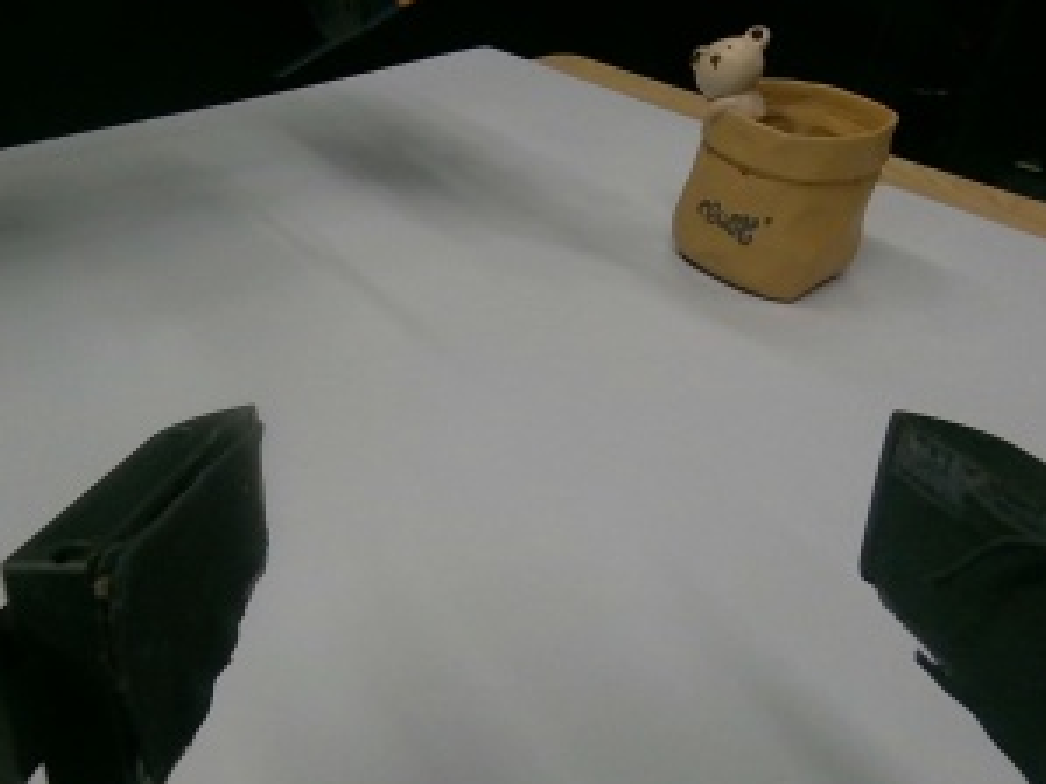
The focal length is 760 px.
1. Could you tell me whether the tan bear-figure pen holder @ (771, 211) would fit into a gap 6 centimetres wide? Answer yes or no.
No
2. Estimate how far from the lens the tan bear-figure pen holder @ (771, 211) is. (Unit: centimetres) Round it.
About 32 centimetres from the camera.
